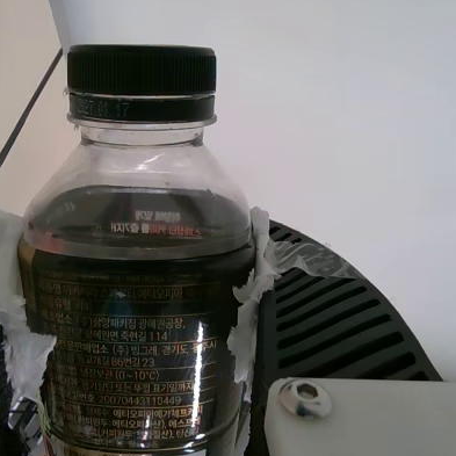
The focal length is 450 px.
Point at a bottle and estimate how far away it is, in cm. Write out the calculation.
Pixel: (135, 248)
Endpoints: (21, 272), (248, 272)
Span in the image = 248 − 21 = 227 px
Actual span ≈ 5.0 cm
Distance = focal length × actual span ÷ span in the image = 450 × 5.0 ÷ 227 = 9.9 cm
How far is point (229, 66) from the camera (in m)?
0.542
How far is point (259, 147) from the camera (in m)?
0.648
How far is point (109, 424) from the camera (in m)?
0.099
